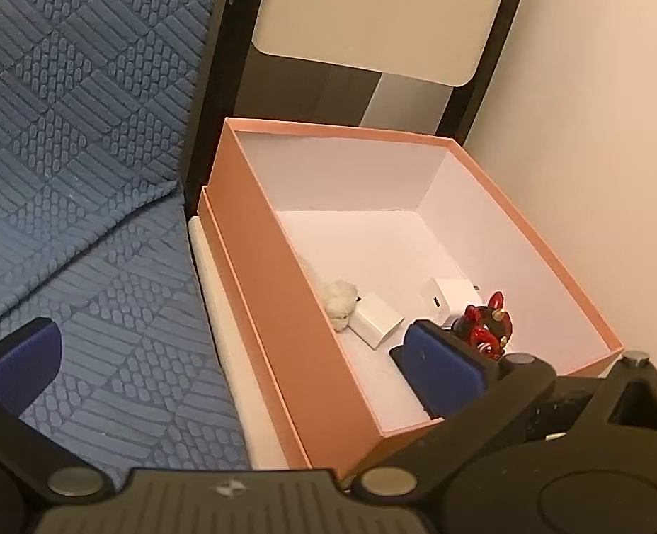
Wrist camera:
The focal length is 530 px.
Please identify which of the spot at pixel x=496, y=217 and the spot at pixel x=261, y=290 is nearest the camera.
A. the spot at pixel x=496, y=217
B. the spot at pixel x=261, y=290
B.
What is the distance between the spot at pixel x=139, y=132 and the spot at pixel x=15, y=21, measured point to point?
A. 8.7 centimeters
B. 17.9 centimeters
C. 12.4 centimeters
B.
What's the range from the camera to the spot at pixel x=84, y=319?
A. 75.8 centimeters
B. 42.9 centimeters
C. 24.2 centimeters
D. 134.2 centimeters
B.
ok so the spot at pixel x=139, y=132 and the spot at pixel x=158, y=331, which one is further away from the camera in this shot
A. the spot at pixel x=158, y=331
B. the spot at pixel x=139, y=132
B.
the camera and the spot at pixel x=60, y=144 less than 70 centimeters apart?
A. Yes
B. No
A.
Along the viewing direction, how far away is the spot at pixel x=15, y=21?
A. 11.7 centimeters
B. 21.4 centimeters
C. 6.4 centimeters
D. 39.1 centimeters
D.
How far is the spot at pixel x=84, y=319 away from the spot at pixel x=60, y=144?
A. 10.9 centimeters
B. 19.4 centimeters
B.
